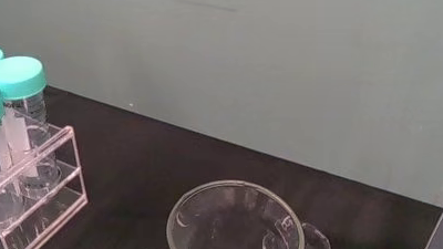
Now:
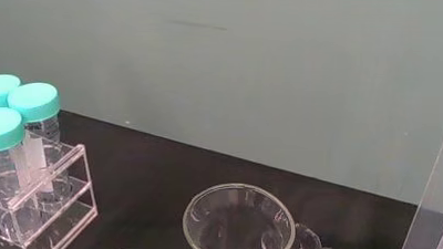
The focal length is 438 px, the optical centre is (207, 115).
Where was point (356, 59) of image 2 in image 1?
[372, 46]
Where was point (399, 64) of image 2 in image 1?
[418, 53]
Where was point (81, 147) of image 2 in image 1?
[69, 129]
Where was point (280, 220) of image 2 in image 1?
[288, 228]
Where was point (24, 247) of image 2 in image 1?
[2, 236]
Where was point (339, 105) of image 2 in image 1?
[352, 95]
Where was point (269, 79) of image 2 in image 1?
[279, 64]
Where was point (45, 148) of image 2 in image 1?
[29, 129]
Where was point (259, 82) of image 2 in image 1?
[269, 67]
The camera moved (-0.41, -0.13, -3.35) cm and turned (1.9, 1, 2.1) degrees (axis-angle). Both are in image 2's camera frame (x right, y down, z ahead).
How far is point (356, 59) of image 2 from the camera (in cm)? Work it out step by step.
Same point in image 1: (372, 46)
Lens distortion: small
With the camera's turn undone = (372, 46) rotated by (-1.9, -1, -2.1) degrees = (360, 55)
Parallax in x = 360 − 356 = 4 px, too small to triangulate
Depth ≈ 72.6 cm
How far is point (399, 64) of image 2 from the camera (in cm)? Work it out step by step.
Same point in image 1: (418, 53)
Lens distortion: small
With the camera's turn undone = (418, 53) rotated by (-1.9, -1, -2.1) degrees = (406, 61)
Parallax in x = 406 − 399 = 7 px, too small to triangulate
Depth ≈ 70.1 cm
